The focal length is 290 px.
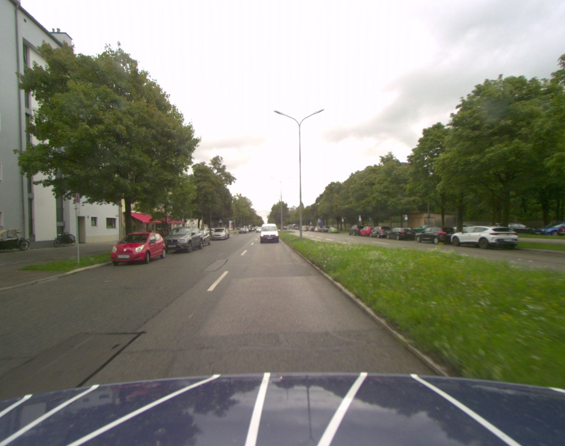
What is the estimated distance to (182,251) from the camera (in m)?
18.4

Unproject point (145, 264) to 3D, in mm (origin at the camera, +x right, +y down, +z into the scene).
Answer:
(-6308, 1929, 12766)

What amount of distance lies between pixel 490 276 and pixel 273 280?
546cm

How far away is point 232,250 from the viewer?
778 inches

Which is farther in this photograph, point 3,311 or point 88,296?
point 88,296

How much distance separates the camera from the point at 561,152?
59.3ft

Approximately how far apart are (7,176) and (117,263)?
1129cm

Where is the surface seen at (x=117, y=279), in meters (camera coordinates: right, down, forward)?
(-5.81, 1.98, 9.64)

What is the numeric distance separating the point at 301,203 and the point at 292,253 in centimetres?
630

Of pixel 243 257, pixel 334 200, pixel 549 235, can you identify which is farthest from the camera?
pixel 334 200

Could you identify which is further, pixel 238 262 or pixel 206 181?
pixel 206 181

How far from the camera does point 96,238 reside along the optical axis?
2561cm

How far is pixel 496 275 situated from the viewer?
7.33 m

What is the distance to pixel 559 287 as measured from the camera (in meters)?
6.03

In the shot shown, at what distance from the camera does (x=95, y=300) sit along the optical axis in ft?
22.2

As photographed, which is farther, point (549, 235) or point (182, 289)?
point (549, 235)

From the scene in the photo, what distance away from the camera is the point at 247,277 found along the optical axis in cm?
941

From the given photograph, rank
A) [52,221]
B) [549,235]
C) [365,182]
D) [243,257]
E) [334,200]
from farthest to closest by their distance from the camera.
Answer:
[334,200], [365,182], [549,235], [52,221], [243,257]

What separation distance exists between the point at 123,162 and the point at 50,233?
40.8 ft

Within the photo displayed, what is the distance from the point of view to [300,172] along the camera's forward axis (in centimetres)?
2275

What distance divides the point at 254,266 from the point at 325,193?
63979 millimetres

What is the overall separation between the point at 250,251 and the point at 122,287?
11017mm

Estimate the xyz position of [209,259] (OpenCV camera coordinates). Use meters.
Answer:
(-3.92, 1.95, 14.98)
